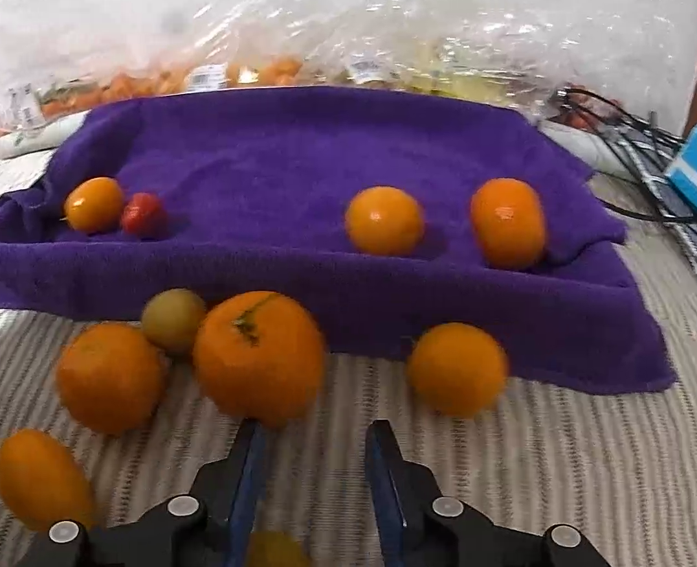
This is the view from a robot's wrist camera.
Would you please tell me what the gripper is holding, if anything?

Nothing; it's open and empty.

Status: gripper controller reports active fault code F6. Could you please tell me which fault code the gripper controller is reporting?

The gripper controller is reporting fault code F6.

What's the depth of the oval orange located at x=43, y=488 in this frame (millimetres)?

Looks like 83 mm.

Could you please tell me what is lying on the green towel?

The towel is purple; fruits are on it.

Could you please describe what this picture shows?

A two-fingered gripper reaches over a striped cloth with several orange fruits on it, with more fruit on a purple towel and clear plastic bags behind.

